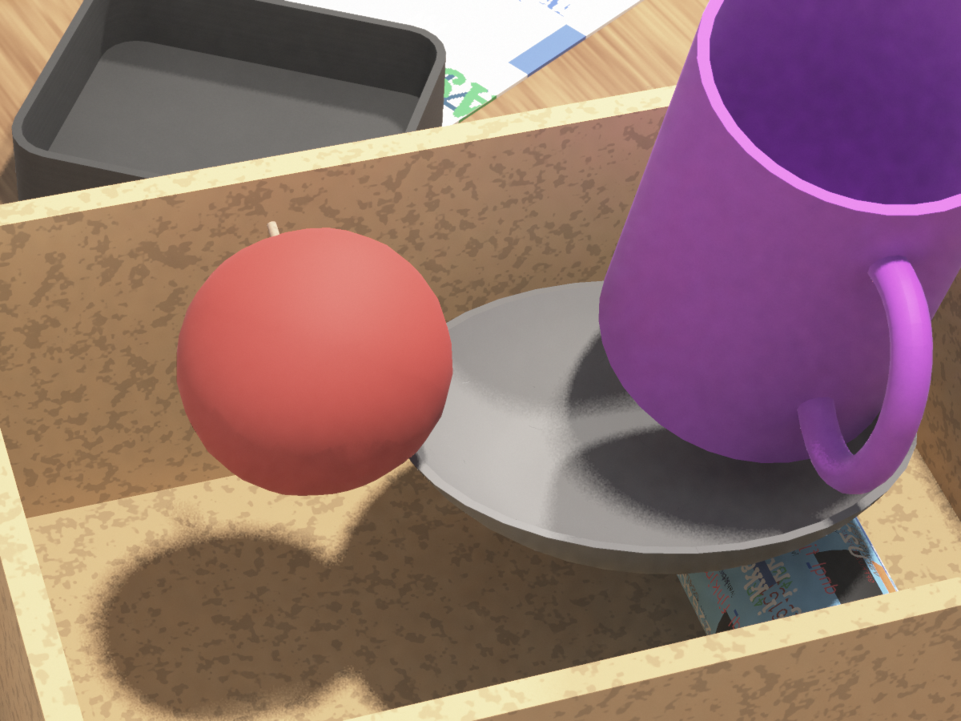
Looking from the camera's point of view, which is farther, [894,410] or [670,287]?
[670,287]

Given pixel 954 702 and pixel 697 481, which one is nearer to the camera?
pixel 954 702

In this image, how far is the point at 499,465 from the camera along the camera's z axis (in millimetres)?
752

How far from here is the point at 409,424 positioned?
0.680 metres

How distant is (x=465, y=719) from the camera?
61.8cm

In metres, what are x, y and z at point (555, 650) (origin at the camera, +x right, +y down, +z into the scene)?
(0.022, 0.083, 0.783)

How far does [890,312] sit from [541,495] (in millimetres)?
135

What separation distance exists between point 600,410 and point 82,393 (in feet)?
0.487

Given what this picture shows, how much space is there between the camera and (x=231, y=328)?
670 mm

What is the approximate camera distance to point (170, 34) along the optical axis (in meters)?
0.962

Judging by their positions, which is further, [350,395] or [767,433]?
[767,433]

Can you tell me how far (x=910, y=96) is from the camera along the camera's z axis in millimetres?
710

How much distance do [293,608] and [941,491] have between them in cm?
20.3

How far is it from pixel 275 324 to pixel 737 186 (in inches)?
4.61

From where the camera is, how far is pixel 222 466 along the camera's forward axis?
820 mm

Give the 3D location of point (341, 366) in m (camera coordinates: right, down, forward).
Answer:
(-0.034, 0.001, 0.664)

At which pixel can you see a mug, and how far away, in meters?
[782,261], 0.655 meters

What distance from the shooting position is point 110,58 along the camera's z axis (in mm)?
960
